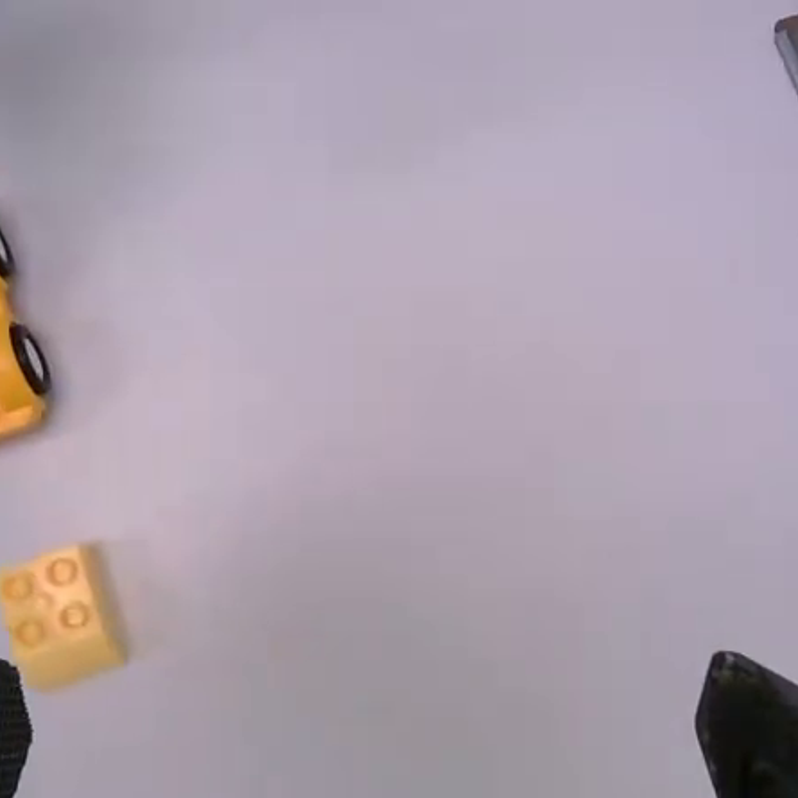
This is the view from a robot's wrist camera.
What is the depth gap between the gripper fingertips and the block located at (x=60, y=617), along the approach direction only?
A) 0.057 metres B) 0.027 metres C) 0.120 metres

C

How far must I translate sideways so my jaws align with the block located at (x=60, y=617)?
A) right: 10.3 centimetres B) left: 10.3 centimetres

B

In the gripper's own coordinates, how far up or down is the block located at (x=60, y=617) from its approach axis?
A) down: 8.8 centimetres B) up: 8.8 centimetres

A

